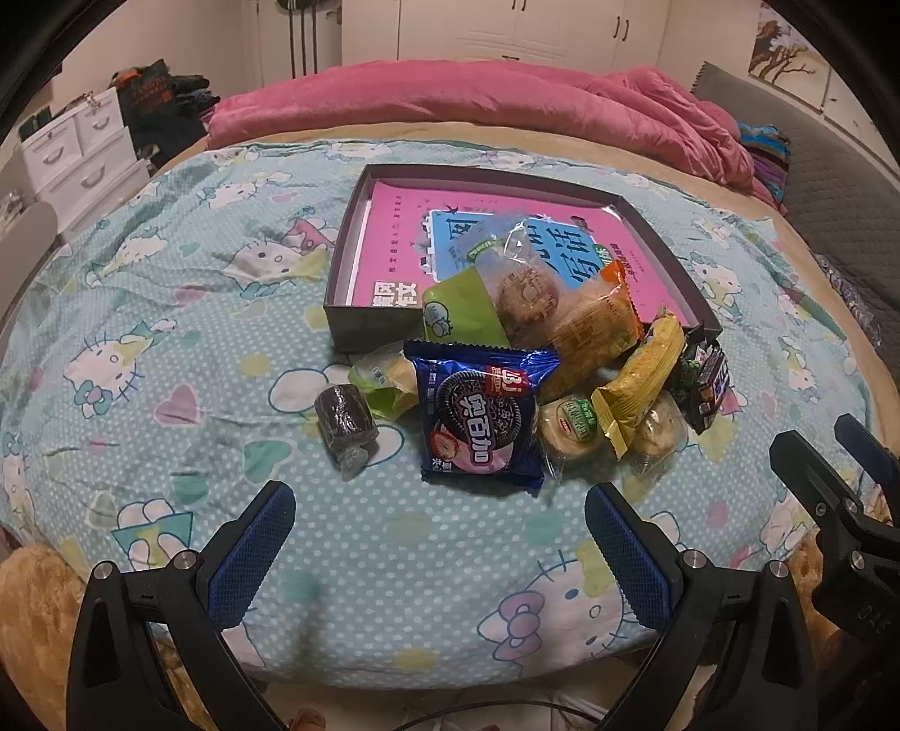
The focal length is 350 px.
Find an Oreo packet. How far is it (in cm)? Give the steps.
Position in the image: (476, 392)
Edge pixels: (472, 473), (481, 346)
Span in pixels = sqrt((481 - 472)^2 + (473 - 346)^2) = 127 px
Physical span ≈ 6.1 cm
Distance = focal length * physical span / span in pixels = 350 * 6.1 / 127 = 16.8 cm
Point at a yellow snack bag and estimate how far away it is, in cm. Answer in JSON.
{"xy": [623, 402], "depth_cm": 15.8}
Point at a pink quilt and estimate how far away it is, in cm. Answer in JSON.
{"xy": [595, 115], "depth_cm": 54.7}
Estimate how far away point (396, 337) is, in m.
0.20
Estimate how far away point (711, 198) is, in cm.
54.3
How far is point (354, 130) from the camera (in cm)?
45.4
